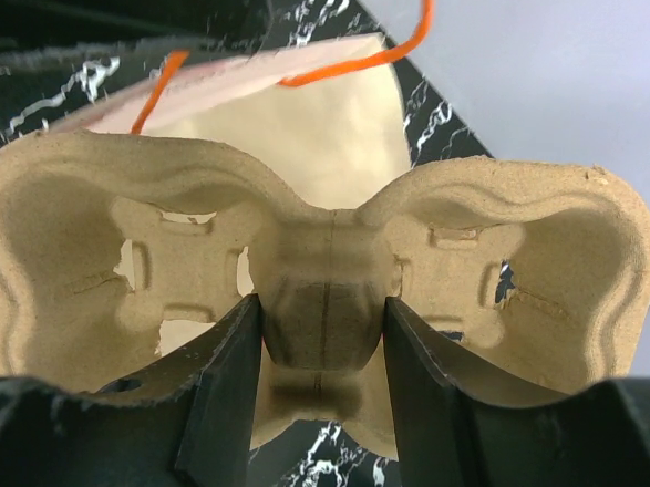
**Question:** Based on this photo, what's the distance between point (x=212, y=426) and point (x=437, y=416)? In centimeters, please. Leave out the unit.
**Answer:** 4.1

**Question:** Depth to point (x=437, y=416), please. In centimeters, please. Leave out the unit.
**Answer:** 7.2

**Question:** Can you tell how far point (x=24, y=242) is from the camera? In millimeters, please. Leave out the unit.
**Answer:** 128

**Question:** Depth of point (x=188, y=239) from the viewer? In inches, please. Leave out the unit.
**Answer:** 6.3

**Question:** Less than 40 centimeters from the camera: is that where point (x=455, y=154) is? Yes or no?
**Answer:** no

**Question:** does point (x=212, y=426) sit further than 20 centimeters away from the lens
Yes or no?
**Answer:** no

